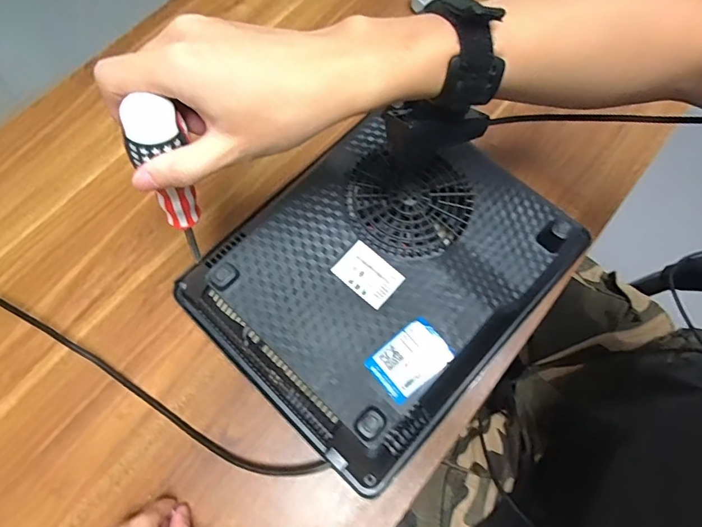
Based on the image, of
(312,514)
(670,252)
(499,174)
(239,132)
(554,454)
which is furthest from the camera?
(670,252)

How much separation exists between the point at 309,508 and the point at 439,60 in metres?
0.37

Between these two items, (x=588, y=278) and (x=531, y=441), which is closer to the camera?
(x=531, y=441)

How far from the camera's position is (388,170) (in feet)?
1.42

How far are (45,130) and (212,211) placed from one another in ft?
0.79

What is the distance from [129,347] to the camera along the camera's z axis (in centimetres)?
42.3

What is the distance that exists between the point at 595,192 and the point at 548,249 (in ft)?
0.45

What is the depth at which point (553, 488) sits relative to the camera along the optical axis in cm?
49.6

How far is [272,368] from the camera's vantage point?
1.345 ft

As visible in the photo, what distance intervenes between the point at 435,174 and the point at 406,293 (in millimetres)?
127

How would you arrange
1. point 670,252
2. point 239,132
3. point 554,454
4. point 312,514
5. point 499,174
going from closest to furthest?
point 239,132
point 312,514
point 499,174
point 554,454
point 670,252

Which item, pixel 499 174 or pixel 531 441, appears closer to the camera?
pixel 499 174

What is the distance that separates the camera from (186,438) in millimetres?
398

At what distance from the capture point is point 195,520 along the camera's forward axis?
1.235 feet

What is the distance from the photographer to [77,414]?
40.3 centimetres

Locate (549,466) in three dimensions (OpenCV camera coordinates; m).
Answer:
(0.235, 0.240, 0.515)

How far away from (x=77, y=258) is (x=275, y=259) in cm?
22.5

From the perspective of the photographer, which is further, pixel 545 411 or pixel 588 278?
pixel 588 278

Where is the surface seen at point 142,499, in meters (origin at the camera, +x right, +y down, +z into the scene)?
(-0.182, 0.206, 0.381)

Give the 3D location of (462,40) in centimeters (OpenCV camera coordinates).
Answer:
(6.2, -12.4, 24.2)

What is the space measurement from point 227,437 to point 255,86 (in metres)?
0.31

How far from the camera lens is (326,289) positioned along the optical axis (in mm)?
394

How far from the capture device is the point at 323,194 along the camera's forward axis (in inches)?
16.66
